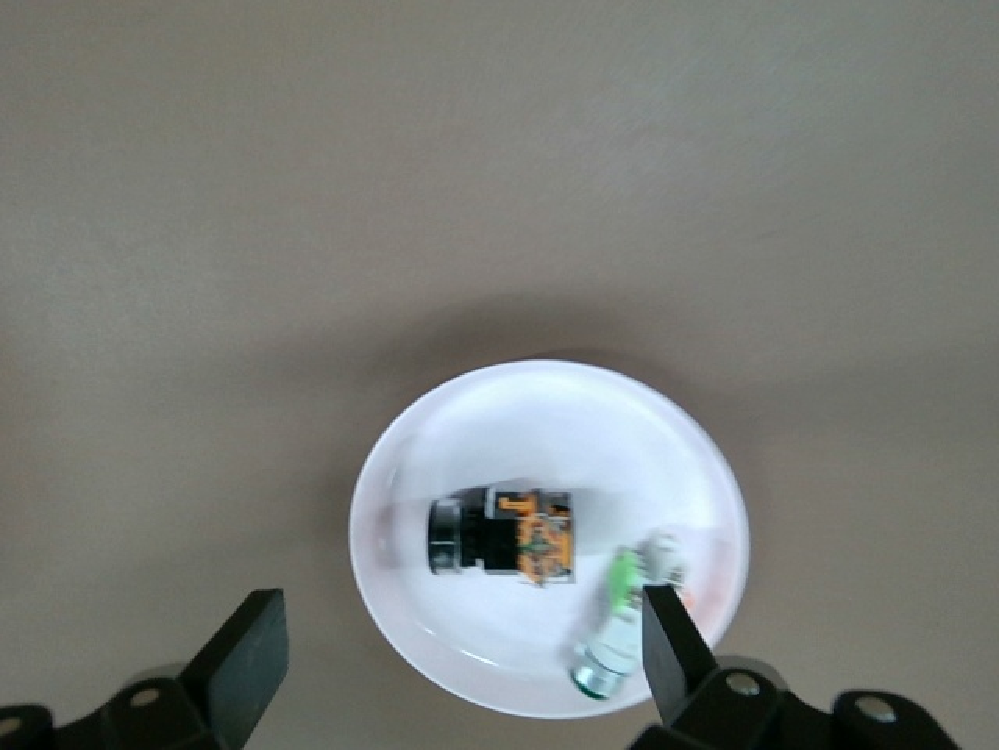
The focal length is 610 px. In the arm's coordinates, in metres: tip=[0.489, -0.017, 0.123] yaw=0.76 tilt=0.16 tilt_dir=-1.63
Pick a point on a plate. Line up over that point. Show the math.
Plate: pixel (578, 428)
Going straight down, the gripper lands at: (507, 445)
Error right in the picture ≈ 0.032 m
Error up in the picture ≈ 0.009 m
Picture right, in the arm's axes = (cos(yaw), sin(yaw)) = (cos(0.76), sin(0.76)) = (0.725, 0.689)
Picture up, in the arm's axes = (-sin(yaw), cos(yaw)) = (-0.689, 0.725)
Move = error right × picture right + error up × picture up = 0.032 × (0.725, 0.689) + 0.009 × (-0.689, 0.725) = (0.017, 0.029) m
Goal = tip + move = (0.489, -0.017) + (0.017, 0.029) = (0.506, 0.012) m
Distance to move = √(0.017² + 0.029²) = 0.034 m
Already lined up (within 0.02 m)? 0.034 ≥ 0.02, so no
